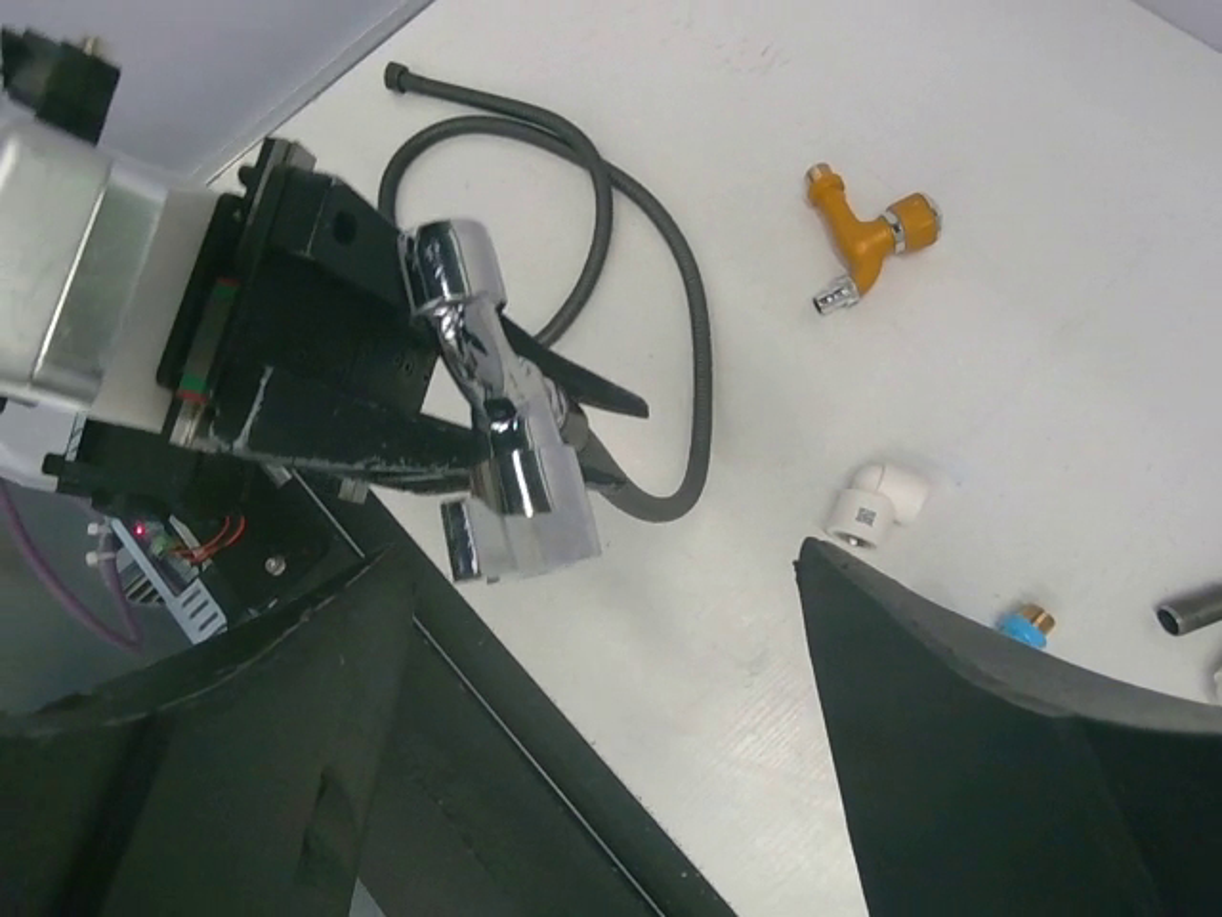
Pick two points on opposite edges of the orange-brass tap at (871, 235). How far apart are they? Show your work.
Real size: about 7.3 cm
Endpoints: (833, 238), (940, 232)
Apparent size = sqrt((940 - 833)^2 + (238 - 232)^2) = 107 px
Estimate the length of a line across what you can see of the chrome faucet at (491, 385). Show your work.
Real size: about 7.9 cm
Endpoints: (458, 221), (529, 573)
Apparent size = sqrt((529 - 458)^2 + (573 - 221)^2) = 359 px
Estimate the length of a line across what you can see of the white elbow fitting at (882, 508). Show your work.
Real size: about 4.7 cm
Endpoints: (846, 490), (910, 523)
Apparent size = sqrt((910 - 846)^2 + (523 - 490)^2) = 72 px
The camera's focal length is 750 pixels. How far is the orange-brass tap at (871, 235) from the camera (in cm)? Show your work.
Distance from the camera = focal length * real size / apparent size = 750 * 7.3 / 107 = 51.2 cm
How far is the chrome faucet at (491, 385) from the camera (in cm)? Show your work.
Distance from the camera = focal length * real size / apparent size = 750 * 7.9 / 359 = 16.5 cm
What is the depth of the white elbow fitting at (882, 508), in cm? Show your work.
Distance from the camera = focal length * real size / apparent size = 750 * 4.7 / 72 = 49.0 cm
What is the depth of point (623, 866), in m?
0.468
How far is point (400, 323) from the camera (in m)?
0.232
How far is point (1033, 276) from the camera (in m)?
0.538
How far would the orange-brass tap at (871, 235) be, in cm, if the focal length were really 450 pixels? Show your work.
Distance from the camera = focal length * real size / apparent size = 450 * 7.3 / 107 = 30.7 cm
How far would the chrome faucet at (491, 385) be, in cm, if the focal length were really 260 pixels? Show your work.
Distance from the camera = focal length * real size / apparent size = 260 * 7.9 / 359 = 5.7 cm
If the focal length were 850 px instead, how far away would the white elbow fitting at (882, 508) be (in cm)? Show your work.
Distance from the camera = focal length * real size / apparent size = 850 * 4.7 / 72 = 55.5 cm
